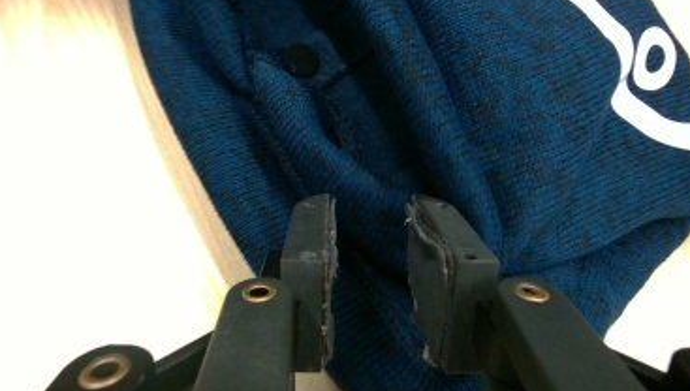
What's the z-distance of the small dark button @ 301,57 from the camera in cm? Reply in plain English.
It's about 13.5 centimetres away.
Check whether the distance from the camera to the blue fabric @ 502,119 is below 24 centimetres. (yes/no)
Yes.
Is the spot at 108,15 less than 8 centimetres out from the lens? (yes/no)
No.
What's the camera-distance offset of the spot at 194,106 beyond the spot at 497,196 in cm? Reply in plain English.
It's 2.1 centimetres farther away.
How do the spot at 322,234 and the spot at 672,2 compare, which is closer to the camera? Reply in plain English.
It looks like the spot at 322,234 is nearer.
From where the camera stands, is the spot at 339,134 or the spot at 346,264 closer? Reply in plain English.
The spot at 346,264 is the nearer one.
